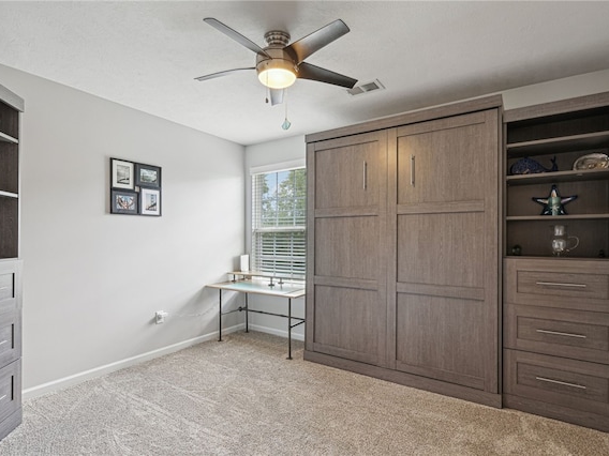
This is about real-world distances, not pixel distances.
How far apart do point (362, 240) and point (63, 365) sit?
9.06 ft

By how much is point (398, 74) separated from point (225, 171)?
8.36 feet

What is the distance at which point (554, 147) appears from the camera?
278cm

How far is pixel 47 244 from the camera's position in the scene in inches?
111

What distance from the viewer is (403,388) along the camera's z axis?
2983 mm

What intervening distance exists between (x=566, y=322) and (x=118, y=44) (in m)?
3.51

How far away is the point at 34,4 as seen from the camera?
1.89m

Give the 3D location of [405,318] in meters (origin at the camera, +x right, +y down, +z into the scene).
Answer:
(0.85, 0.77, 3.05)

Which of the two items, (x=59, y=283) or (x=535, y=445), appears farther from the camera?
(x=59, y=283)

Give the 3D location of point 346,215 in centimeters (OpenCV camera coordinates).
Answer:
(40, -12, 338)

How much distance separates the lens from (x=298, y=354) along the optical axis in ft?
12.4

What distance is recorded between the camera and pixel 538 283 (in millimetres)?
2584

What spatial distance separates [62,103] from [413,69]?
2.83m

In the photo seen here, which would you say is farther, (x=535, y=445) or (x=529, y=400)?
(x=529, y=400)

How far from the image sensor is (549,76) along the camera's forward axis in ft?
9.28

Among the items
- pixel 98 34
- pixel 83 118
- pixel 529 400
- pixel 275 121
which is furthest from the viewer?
pixel 275 121

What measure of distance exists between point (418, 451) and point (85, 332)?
2.79 m

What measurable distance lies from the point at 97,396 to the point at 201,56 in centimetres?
270

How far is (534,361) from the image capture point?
8.45ft

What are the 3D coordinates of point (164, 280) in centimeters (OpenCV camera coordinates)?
(-150, 57, 378)

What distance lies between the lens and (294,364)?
11.5 ft

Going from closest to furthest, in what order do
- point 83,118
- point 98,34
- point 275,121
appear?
1. point 98,34
2. point 83,118
3. point 275,121
